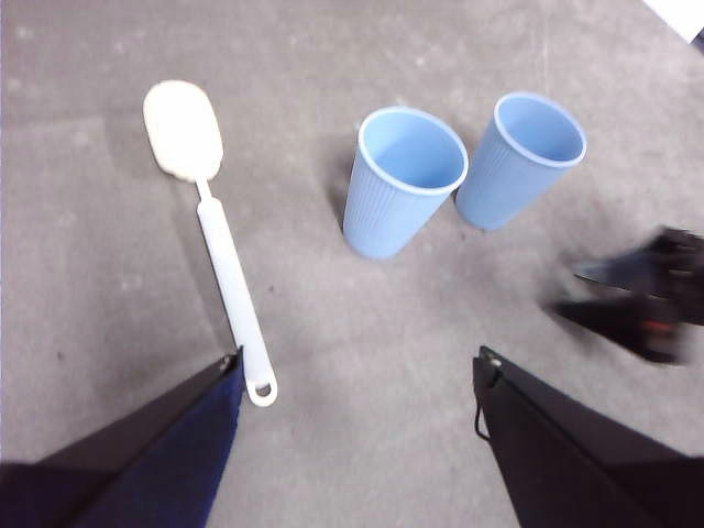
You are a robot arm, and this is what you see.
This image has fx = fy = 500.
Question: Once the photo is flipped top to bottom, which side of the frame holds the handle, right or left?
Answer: left

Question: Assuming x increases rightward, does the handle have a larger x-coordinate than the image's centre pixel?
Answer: no

